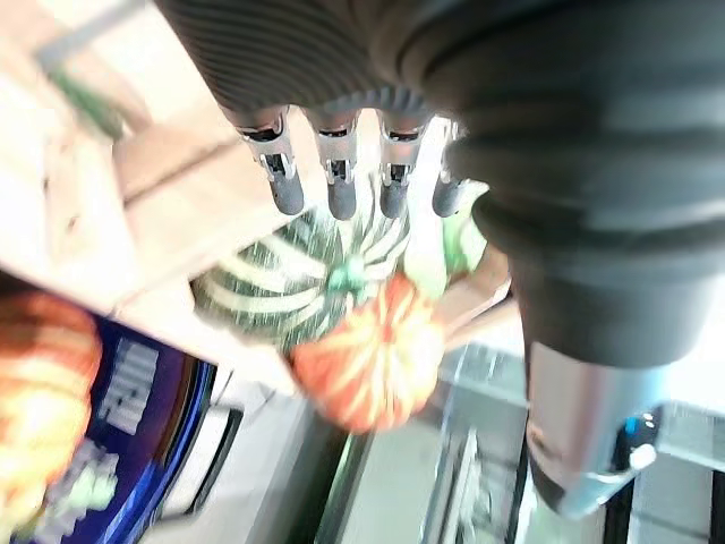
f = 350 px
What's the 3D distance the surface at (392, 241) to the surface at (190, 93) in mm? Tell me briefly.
Estimated: 192 millimeters.
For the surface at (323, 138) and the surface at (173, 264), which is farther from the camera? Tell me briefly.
The farther one is the surface at (173, 264).
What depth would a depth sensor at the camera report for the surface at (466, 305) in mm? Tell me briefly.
Maybe 601 millimeters.
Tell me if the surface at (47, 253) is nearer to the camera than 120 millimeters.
no
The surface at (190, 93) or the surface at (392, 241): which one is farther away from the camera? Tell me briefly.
My answer is the surface at (392, 241).
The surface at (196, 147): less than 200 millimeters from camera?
no
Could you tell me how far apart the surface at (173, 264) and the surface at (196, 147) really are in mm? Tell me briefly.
Around 87 millimeters, point to point.
